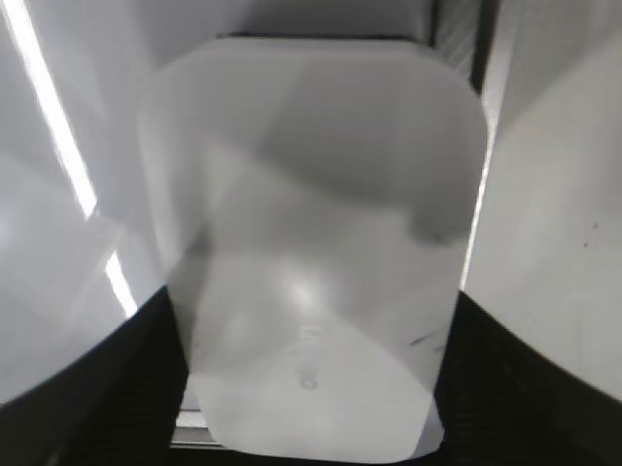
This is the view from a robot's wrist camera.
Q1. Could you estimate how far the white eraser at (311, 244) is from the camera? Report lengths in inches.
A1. Close to 3.5 inches.

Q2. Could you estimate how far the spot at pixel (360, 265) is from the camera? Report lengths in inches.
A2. Close to 3.6 inches.

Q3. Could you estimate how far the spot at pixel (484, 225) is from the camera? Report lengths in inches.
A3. Close to 5.7 inches.

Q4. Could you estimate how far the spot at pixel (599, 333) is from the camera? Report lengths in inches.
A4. Close to 6.7 inches.

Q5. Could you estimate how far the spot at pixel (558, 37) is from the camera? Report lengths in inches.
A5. Close to 4.4 inches.

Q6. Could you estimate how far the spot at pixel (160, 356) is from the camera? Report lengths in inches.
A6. Close to 3.8 inches.

